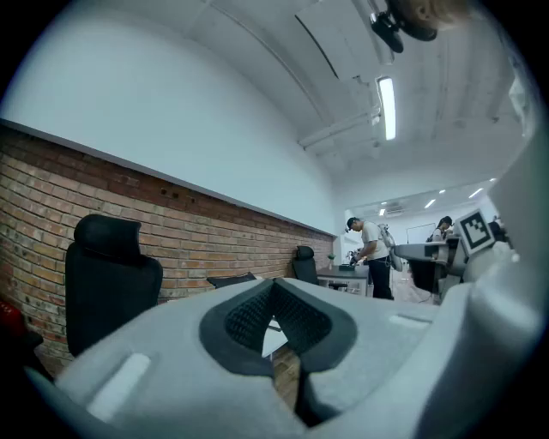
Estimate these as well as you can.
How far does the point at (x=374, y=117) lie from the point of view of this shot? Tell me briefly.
It's roughly 1.2 metres from the lens.
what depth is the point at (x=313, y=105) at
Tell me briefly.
Roughly 1.6 metres.
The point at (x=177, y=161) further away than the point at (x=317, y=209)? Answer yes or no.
no
